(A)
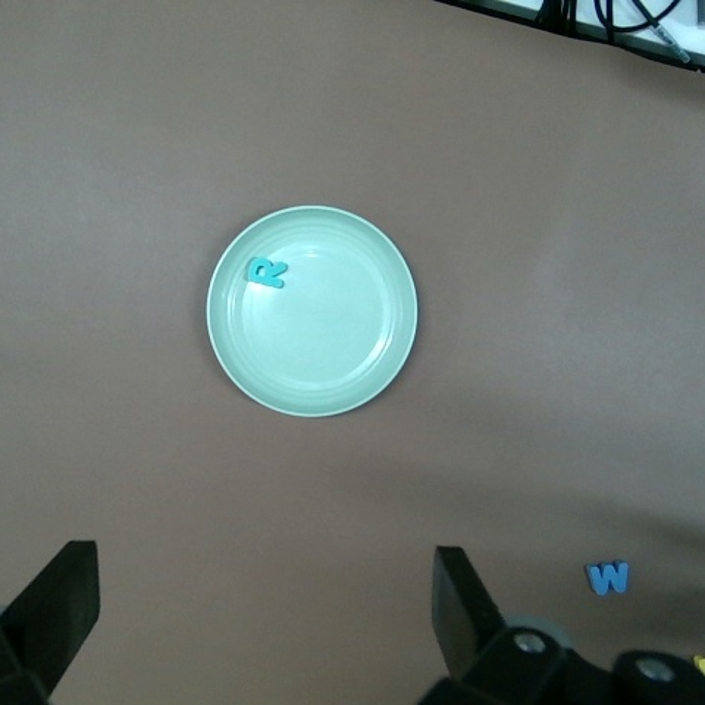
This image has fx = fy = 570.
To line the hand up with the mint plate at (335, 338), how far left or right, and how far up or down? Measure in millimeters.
42 to the right and 47 up

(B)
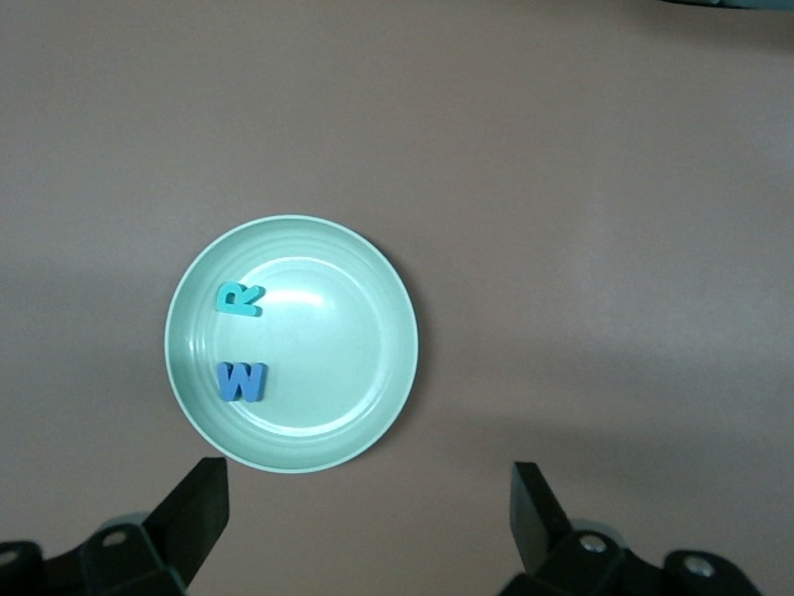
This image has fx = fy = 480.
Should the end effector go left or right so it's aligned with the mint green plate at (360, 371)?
left

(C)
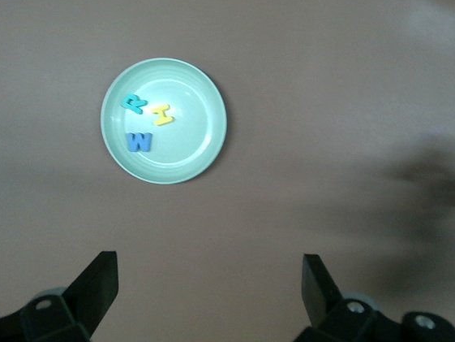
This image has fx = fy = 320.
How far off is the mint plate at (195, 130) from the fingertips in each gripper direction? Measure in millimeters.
47 to the left, 64 up and 361 forward

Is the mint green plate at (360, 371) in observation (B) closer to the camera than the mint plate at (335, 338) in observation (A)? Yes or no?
Yes

